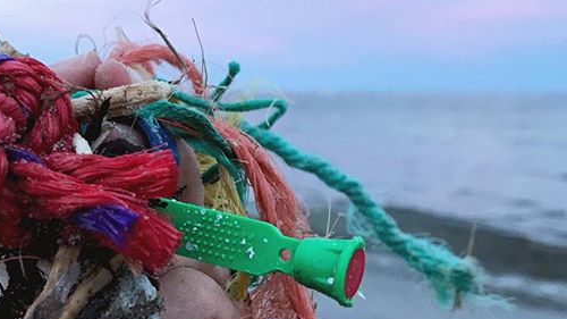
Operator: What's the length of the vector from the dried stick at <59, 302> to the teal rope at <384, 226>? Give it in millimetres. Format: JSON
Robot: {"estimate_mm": 132}
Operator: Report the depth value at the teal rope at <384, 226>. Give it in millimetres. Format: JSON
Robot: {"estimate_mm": 391}
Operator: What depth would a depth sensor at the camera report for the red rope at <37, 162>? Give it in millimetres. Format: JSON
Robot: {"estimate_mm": 302}
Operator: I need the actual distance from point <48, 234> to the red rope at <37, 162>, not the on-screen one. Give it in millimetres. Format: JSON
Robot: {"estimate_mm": 18}
